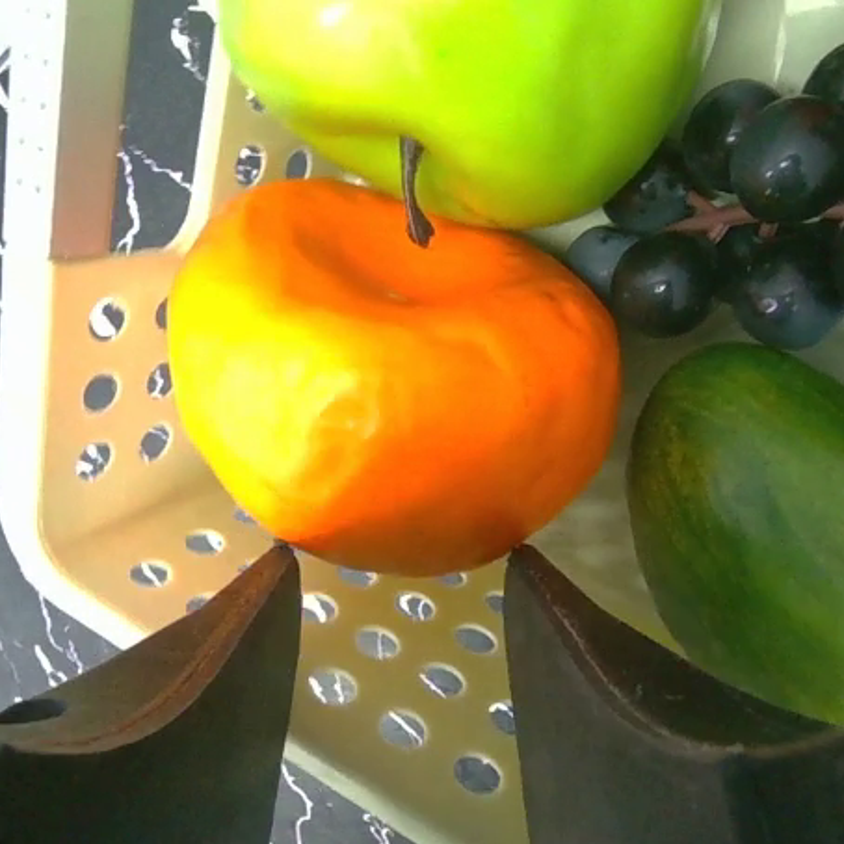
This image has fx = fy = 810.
Question: Distance from the end of the fingers to the basket located at (132, 538), please. Use mm. No need to be exact.
Answer: About 54 mm.

Question: Report the distance the green apple located at (493, 103) lies ahead of the fingertips along the gripper's heading. Use mm. No need to be exact.
Answer: About 18 mm.

Question: Could you estimate how far the round orange toy ball located at (400, 372) is from the fingertips of the gripper, in mm? No need to be exact.
Answer: About 52 mm.

Question: How far must I translate sideways so my jaws align with the green apple located at (493, 103), in mm? No need to be exact.
Answer: Right by 13 mm.

